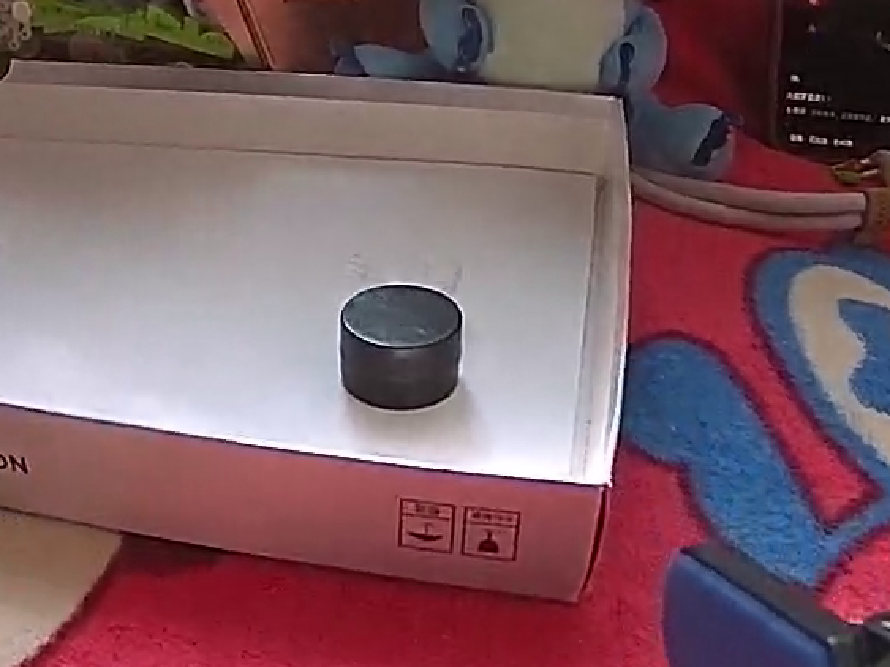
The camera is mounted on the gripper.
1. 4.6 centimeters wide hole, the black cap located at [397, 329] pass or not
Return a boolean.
True
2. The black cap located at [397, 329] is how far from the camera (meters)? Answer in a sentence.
The camera is separated from the black cap located at [397, 329] by 0.313 meters.
